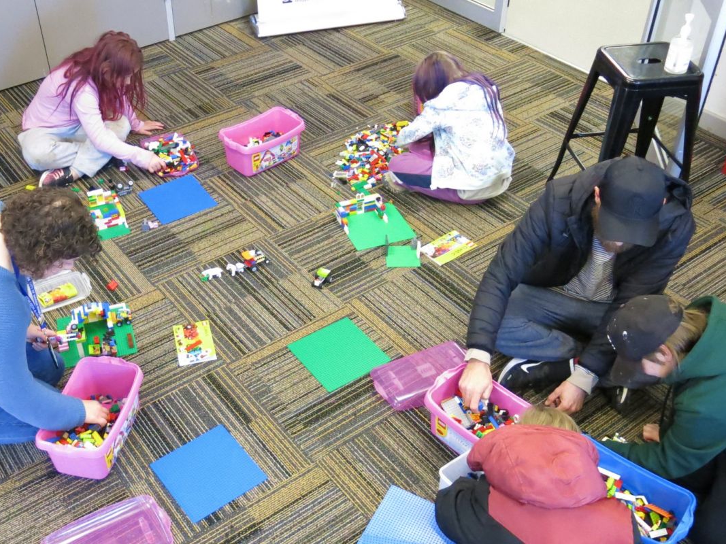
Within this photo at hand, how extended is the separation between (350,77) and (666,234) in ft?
7.84

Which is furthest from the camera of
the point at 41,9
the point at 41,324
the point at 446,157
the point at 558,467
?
the point at 41,9

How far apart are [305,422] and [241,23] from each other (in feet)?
9.95

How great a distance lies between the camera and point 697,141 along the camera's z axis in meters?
3.72

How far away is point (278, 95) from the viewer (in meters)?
3.93

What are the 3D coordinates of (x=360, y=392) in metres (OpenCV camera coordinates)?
(-0.01, 0.41, 2.48)

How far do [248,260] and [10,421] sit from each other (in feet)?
3.50

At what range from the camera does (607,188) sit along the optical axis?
198 cm

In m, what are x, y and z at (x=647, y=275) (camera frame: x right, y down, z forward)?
(0.87, 0.01, 2.26)

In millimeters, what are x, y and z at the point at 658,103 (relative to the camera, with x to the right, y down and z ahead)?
(1201, -686, 3003)

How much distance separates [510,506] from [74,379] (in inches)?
53.9

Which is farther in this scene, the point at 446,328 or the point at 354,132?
the point at 354,132

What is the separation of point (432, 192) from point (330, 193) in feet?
1.49

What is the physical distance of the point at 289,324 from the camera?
2711mm

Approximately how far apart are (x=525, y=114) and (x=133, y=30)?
223cm

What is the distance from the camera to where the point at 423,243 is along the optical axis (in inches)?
122

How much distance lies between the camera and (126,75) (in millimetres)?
3066

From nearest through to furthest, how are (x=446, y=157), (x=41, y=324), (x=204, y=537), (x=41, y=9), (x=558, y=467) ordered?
(x=558, y=467) < (x=204, y=537) < (x=41, y=324) < (x=446, y=157) < (x=41, y=9)

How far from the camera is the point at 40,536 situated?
6.68 ft

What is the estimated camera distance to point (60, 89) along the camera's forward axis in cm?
312

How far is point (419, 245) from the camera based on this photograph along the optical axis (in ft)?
9.92

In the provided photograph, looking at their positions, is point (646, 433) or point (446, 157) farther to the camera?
point (446, 157)

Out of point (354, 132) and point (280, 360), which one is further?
point (354, 132)
